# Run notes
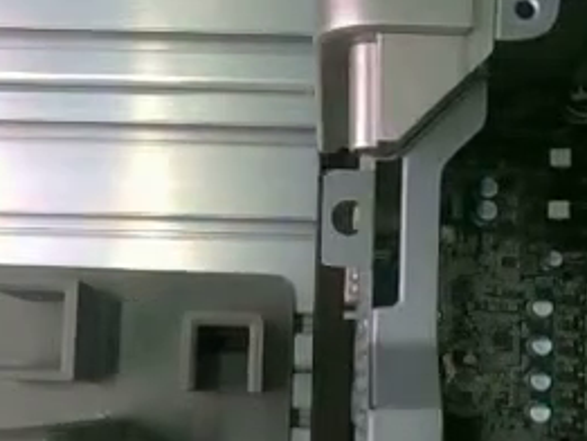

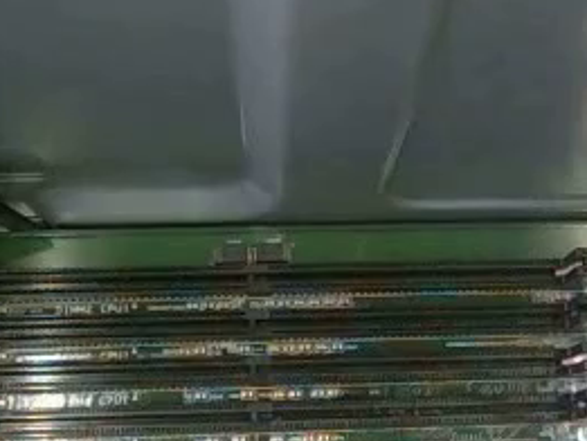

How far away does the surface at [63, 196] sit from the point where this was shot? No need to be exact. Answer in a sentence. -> The distance between the lens and the surface at [63, 196] is 20 cm.
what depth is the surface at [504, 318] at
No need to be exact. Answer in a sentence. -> Seen from the camera, the surface at [504, 318] lies at a depth of 20 cm.
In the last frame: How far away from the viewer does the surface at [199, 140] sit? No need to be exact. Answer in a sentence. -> Seen from the camera, the surface at [199, 140] lies at a depth of 17 cm.
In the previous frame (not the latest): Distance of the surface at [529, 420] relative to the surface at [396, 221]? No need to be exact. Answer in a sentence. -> Measured in 3D, the distance from the surface at [396, 221] to the surface at [529, 420] is 16 cm.
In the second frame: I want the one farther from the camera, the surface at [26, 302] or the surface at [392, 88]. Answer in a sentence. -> Between the surface at [26, 302] and the surface at [392, 88], the greater distance from the camera belongs to the surface at [26, 302].
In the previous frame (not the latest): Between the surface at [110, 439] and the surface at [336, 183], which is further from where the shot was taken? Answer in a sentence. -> Ranking the surface at [336, 183] and the surface at [110, 439] by depth, the farther comes out as the surface at [110, 439].
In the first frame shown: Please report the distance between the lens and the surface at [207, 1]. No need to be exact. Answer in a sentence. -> The estimated depth of the surface at [207, 1] from the camera is 40 cm.
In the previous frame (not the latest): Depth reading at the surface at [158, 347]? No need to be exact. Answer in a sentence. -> The estimated depth of the surface at [158, 347] from the camera is 37 cm.
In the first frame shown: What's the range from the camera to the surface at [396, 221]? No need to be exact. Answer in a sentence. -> The range from the camera to the surface at [396, 221] is 22 cm.
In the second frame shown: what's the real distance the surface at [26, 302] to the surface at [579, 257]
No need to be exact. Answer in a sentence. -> Between the surface at [26, 302] and the surface at [579, 257], the distance is 12 cm.
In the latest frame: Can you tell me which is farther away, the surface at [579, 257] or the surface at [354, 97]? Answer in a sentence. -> Of the surface at [579, 257] and the surface at [354, 97], the more distant from the viewpoint is the surface at [579, 257].
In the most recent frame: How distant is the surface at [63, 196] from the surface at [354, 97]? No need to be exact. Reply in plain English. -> Straight-line distance, the surface at [354, 97] to the surface at [63, 196]: 8 cm.
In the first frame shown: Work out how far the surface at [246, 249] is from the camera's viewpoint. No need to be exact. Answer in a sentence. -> The surface at [246, 249] lies at roughly 38 cm from the camera.
